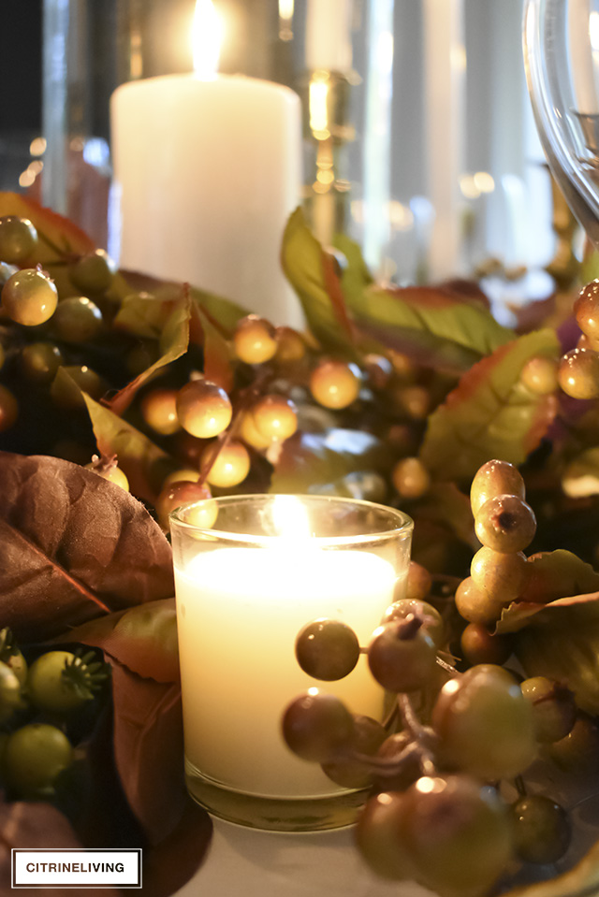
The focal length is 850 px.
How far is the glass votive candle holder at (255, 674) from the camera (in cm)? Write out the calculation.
Endpoints: (290, 494), (290, 831)
Physical span ≈ 9.7 cm
Span in pixels = 831 - 494 = 337 px
Depth = focal length * physical span / span in pixels = 850 * 9.7 / 337 = 24.5 cm
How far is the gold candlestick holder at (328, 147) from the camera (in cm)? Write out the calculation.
Endpoints: (322, 69), (330, 244)
Physical span ≈ 13.3 cm
Span in pixels = sqrt((330 - 322)^2 + (244 - 69)^2) = 175 px
Depth = focal length * physical span / span in pixels = 850 * 13.3 / 175 = 64.6 cm
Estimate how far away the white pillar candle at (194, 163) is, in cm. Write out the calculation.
Endpoints: (274, 0), (274, 323)
Physical span ≈ 16.9 cm
Span in pixels = 323 - 0 = 323 px
Depth = focal length * physical span / span in pixels = 850 * 16.9 / 323 = 44.5 cm
